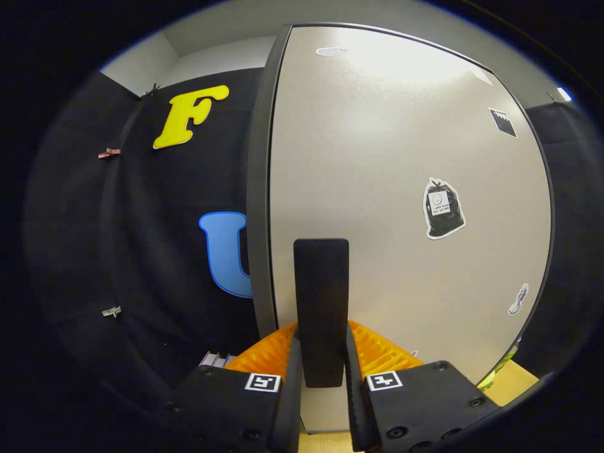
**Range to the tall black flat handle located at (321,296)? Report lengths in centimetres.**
10.8

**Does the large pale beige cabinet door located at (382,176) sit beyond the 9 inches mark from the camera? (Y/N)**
N

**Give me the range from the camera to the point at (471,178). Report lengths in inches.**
5.3

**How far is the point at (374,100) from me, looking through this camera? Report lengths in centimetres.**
13.9

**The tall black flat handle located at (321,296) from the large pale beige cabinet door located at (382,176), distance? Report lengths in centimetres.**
10.5

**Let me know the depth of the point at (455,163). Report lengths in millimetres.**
135

